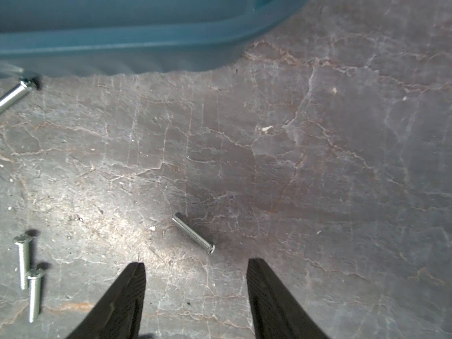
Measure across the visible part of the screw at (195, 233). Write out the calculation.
Physical size ≈ 3.5 cm
Edges: (174, 214), (213, 251)
Apparent size = sqrt((213 - 174)^2 + (251 - 214)^2) = 54 px
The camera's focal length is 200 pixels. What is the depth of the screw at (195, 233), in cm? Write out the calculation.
Distance from the camera = focal length * physical size / apparent size = 200 * 3.5 / 54 = 13.0 cm
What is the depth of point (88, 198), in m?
0.13
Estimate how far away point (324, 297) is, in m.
0.14
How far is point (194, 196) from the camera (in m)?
0.13
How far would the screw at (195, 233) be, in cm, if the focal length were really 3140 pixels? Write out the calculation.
Distance from the camera = focal length * physical size / apparent size = 3140 * 3.5 / 54 = 203.5 cm
